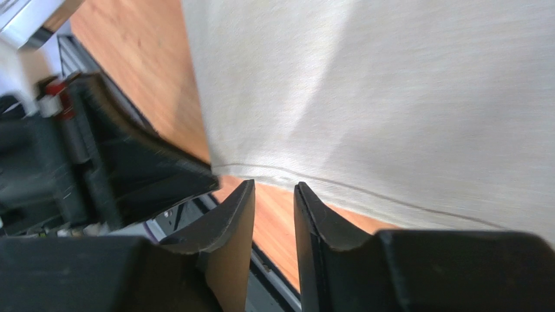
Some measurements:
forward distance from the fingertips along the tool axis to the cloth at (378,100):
40mm
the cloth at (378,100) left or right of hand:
right
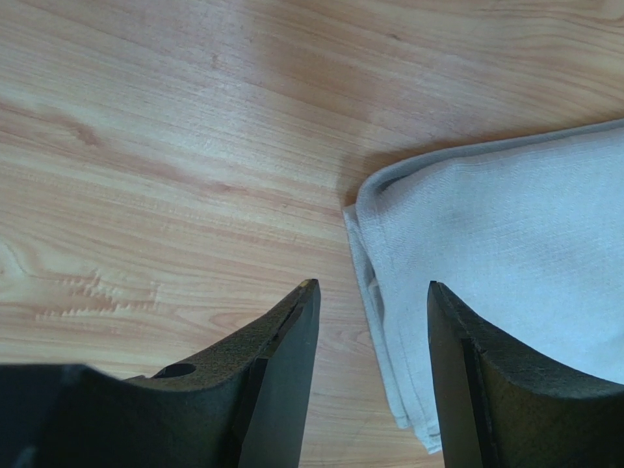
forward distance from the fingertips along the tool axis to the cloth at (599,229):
74mm
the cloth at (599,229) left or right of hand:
right
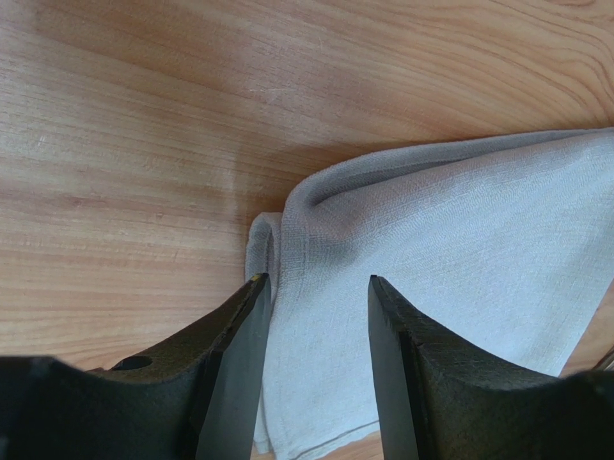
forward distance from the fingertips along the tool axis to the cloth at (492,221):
75mm
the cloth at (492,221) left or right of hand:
right
